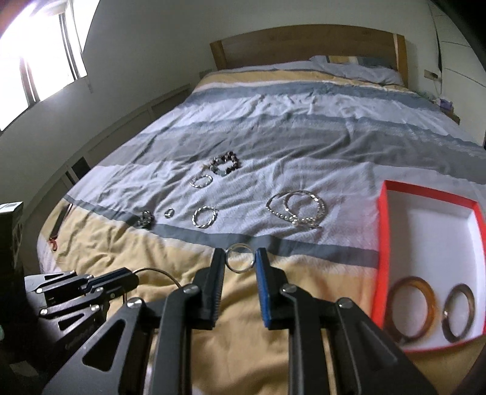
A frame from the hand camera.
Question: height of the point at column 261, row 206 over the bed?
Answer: Its height is 0.0 centimetres.

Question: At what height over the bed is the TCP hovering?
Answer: The drop is 7.4 centimetres.

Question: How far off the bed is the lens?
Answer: It's 18.8 centimetres up.

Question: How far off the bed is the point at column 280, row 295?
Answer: It's 10.8 centimetres up.

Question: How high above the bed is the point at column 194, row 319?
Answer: It's 11.8 centimetres up.

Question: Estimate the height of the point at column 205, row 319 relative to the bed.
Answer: Its height is 11.8 centimetres.

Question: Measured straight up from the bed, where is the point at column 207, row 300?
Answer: It's 11.4 centimetres up.

